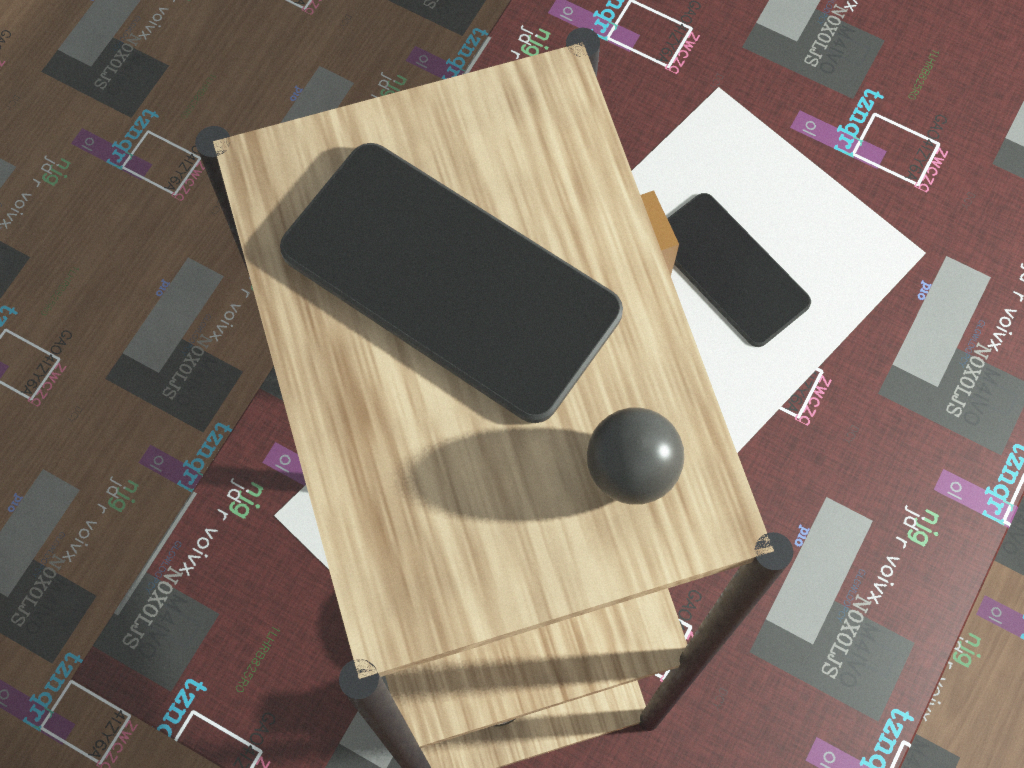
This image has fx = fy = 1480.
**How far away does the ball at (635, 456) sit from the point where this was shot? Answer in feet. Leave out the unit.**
2.1

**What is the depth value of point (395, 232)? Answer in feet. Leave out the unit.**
2.3

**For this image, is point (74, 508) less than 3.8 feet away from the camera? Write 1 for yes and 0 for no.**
0

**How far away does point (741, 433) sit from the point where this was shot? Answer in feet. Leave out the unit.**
4.4

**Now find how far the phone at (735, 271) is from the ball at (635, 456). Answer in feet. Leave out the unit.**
2.6

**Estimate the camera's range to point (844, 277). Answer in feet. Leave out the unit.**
4.5

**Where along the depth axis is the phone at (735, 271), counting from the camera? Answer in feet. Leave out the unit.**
4.5

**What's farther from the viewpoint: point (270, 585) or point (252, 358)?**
point (252, 358)

